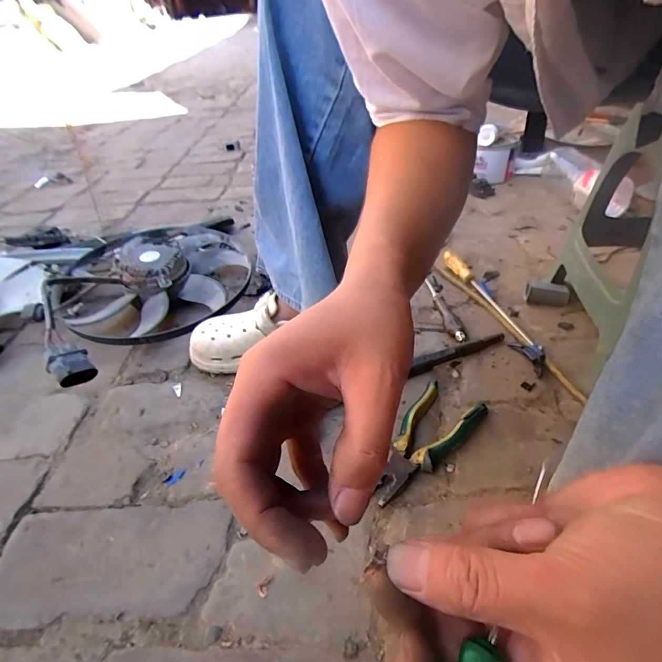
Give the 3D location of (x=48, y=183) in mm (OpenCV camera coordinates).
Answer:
(-1051, -549, 1512)

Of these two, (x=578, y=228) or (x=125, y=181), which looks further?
(x=125, y=181)

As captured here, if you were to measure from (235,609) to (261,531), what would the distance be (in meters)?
0.30

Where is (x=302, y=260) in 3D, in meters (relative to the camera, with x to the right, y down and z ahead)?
(-0.034, -0.083, 0.480)

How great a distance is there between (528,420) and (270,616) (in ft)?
1.22

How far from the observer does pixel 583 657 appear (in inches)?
4.82

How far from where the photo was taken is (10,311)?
77.9 cm

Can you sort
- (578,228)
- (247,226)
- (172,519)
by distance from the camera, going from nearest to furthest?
(172,519) < (578,228) < (247,226)

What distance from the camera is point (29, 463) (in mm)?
525

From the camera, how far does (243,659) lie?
1.121 feet

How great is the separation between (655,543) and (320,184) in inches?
16.95

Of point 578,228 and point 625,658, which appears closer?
point 625,658

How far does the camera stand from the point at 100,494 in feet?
1.56

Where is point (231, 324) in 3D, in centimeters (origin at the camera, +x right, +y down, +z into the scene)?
(-15.2, -1.0, 61.8)

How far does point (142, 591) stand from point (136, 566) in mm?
28

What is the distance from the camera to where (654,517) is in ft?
0.43

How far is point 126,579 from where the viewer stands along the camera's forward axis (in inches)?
15.74

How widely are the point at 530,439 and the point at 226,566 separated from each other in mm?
373

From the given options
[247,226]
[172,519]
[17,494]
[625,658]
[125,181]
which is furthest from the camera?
[125,181]

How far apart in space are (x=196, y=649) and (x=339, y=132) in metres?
0.51

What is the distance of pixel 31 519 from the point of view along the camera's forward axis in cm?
45.5

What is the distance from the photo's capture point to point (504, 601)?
126mm

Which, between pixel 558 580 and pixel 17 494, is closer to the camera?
pixel 558 580
